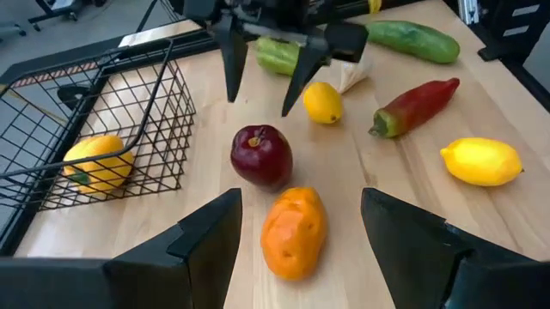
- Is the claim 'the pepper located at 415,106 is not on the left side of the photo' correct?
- Yes
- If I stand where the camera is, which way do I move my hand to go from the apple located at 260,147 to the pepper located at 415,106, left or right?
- Right
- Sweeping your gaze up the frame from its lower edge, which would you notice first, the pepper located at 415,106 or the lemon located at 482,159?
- The lemon
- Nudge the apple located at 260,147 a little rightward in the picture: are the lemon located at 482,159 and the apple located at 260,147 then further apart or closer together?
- Closer together
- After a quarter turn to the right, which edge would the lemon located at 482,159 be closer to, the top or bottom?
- Bottom
